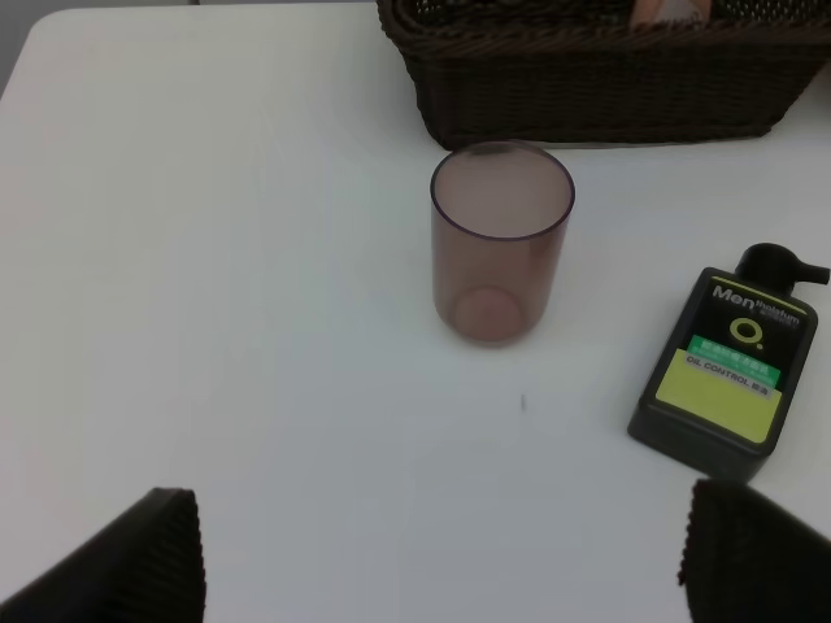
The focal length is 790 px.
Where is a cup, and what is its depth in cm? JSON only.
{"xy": [500, 239], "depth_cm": 36.4}
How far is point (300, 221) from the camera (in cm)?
51.6
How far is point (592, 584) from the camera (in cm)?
36.8
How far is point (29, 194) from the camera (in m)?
0.532
